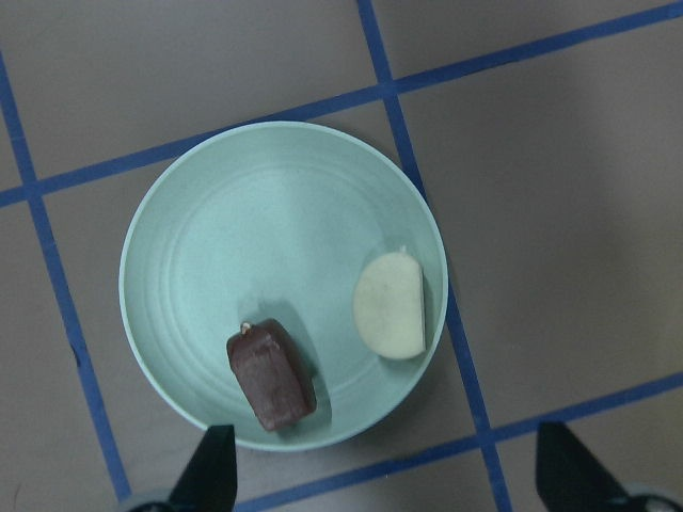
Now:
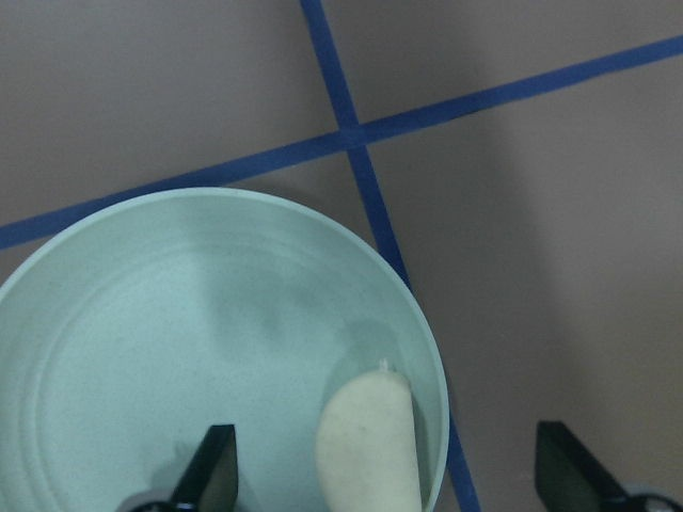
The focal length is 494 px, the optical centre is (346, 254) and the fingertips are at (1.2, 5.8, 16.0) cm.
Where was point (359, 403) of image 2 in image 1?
[383, 270]
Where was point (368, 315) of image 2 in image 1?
[394, 218]
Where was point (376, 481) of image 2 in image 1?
[392, 319]
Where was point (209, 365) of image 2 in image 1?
[283, 248]
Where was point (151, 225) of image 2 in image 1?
[246, 148]
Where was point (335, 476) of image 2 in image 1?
[365, 316]
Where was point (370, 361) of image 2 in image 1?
[394, 248]
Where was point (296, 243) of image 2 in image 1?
[344, 164]
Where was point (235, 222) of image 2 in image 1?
[302, 147]
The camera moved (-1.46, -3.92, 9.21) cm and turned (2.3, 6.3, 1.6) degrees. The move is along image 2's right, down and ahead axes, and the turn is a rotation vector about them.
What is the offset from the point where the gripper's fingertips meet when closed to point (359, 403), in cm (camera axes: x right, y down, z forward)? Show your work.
In image 1: (383, 270)
Lens distortion: small
Without the rotation = (383, 270) rotated by (-2.3, -6.3, -1.6) degrees = (329, 290)
Parallax in y = 290 − 403 = -113 px
Pixels from centre = 290 − 254 = 36 px
Depth = (focal length × move down − pixels from centre × move ahead) ÷ parallax = (494 × (-3.92) − 36 × 9.21) ÷ (-113) = (-1936.48 − 331.56) ÷ (-113) = -2268.04 ÷ (-113) = 20.1 cm
Right of the camera = (x − centre x) × depth ÷ focal length = (359 − 346) × 20.1 ÷ 494 = 0.5 cm
Down from the camera = (y − centre y) × depth ÷ focal length = (403 − 254) × 20.1 ÷ 494 = 6.1 cm
Offset = (right, down, depth) − fingertips = (0.5, 6.1, 20.1) − (1.2, 5.8, 16.0) = (-0.7, 0.3, 4.1) cm
If I closed now, would that point be between the fingertips? no
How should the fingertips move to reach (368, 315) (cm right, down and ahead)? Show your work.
In image 1: (394, 218)
Lens distortion: small
Without the rotation = (394, 218) rotated by (-2.3, -6.3, -1.6) degrees = (339, 237)
Parallax in y = 237 − 315 = -78 px
Pixels from centre = 237 − 254 = -17 px
Depth = (focal length × move down − pixels from centre × move ahead) ÷ parallax = (494 × (-3.92) − (-17) × 9.21) ÷ (-78) = (-1936.48 − (-156.57)) ÷ (-78) = -1779.91 ÷ (-78) = 22.8 cm
Right of the camera = (x − centre x) × depth ÷ focal length = (368 − 346) × 22.8 ÷ 494 = 1.0 cm
Down from the camera = (y − centre y) × depth ÷ focal length = (315 − 254) × 22.8 ÷ 494 = 2.8 cm
Offset = (right, down, depth) − fingertips = (1.0, 2.8, 22.8) − (1.2, 5.8, 16.0) = (-0.2, -3.0, 6.8) cm
If I closed now, would that point be between the fingertips? no
